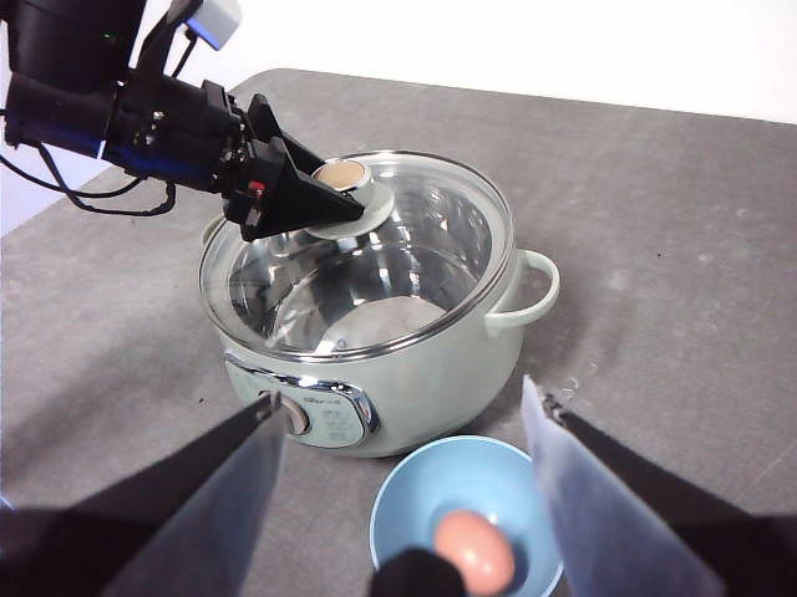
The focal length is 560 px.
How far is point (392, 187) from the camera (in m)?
0.497
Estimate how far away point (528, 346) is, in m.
0.504
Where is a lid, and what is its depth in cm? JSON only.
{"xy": [297, 295], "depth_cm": 51.0}
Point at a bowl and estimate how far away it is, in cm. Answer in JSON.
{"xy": [475, 473], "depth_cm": 39.4}
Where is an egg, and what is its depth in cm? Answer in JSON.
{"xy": [468, 541], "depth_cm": 35.0}
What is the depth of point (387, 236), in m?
0.522
